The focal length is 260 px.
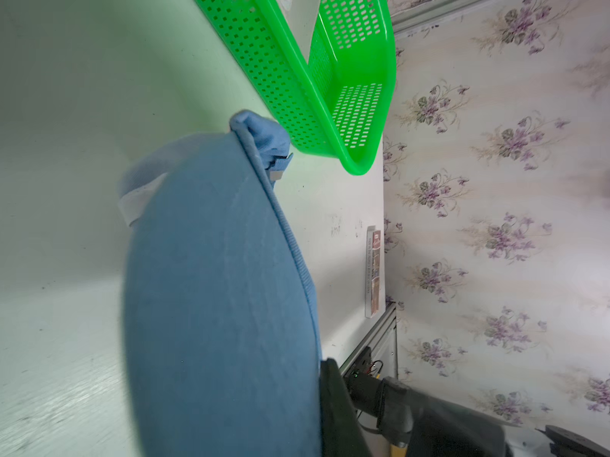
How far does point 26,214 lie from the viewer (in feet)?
0.549

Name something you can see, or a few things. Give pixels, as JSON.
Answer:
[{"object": "brim", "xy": [213, 296]}]

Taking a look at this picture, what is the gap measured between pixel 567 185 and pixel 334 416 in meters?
0.765

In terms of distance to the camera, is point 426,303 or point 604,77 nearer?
point 604,77

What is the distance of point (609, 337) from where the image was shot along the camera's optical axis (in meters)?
0.551

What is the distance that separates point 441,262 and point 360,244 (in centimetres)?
31.5

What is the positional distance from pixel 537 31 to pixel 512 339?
0.689 m

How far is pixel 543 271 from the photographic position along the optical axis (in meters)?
0.597

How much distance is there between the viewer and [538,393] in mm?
646

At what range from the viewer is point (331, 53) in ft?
1.409

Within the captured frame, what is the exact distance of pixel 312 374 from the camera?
80 millimetres

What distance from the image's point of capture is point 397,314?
0.820 metres

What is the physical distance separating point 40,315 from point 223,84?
0.234 meters

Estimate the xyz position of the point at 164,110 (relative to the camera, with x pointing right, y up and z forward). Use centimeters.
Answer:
(-12.2, 9.7, 22.9)

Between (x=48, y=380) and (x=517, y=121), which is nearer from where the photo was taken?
(x=48, y=380)

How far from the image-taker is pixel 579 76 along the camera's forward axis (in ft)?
1.656

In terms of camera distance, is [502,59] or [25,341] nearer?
[25,341]

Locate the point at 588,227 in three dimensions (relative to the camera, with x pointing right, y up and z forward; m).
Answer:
(0.630, 0.002, 0.540)
